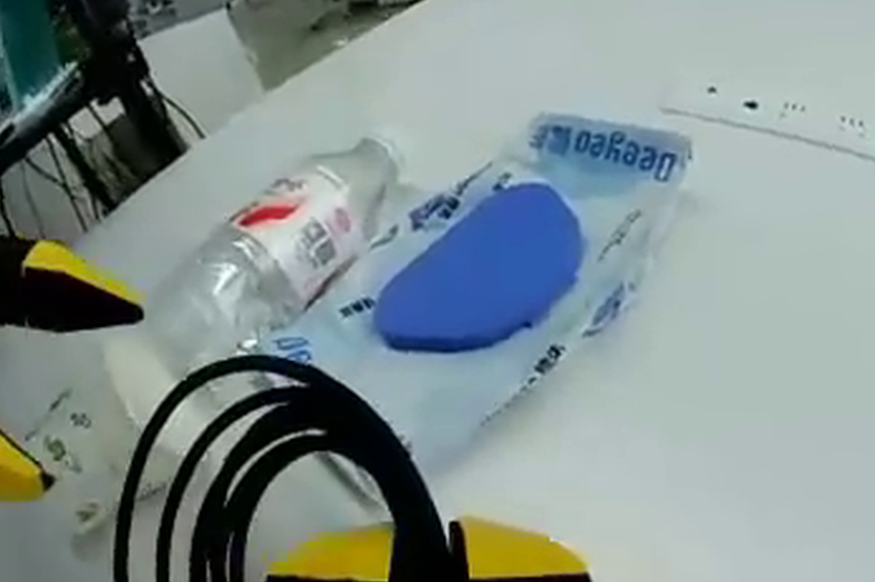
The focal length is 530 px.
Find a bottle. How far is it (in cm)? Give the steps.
Pixel: (296, 238)
Edges: (244, 210), (318, 293)
Span in pixels = √((318 − 244)² + (293 − 210)²) = 111 px
Physical span ≈ 5.5 cm
Distance = focal length × physical span ÷ span in pixels = 530 × 5.5 ÷ 111 = 26.3 cm
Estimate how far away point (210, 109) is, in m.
1.837
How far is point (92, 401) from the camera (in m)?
0.181
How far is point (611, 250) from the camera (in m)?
0.218
